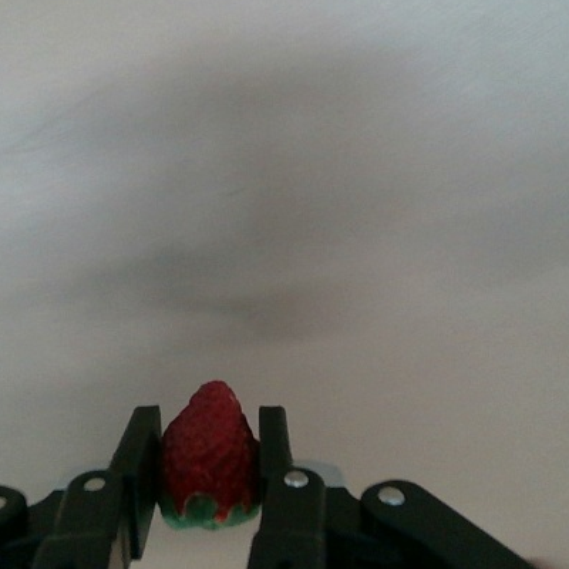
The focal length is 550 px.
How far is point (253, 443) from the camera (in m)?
0.15
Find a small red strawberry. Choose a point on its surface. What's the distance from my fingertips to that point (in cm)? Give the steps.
Where the fingertips would meet: pixel (209, 434), depth ≈ 16.4 cm
Small red strawberry: pixel (208, 463), depth ≈ 13.5 cm
Ahead = object depth - fingertip depth = 13.5 - 16.4 = -2.9 cm
Right of the fingertips ≈ 0.2 cm
Down from the fingertips ≈ -0.3 cm
Total distance = √(ahead² + right² + down²) = √((-2.9)² + 0.2² + (-0.3)²) = 2.9 cm
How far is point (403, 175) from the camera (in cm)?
24.7
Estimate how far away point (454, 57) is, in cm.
22.7
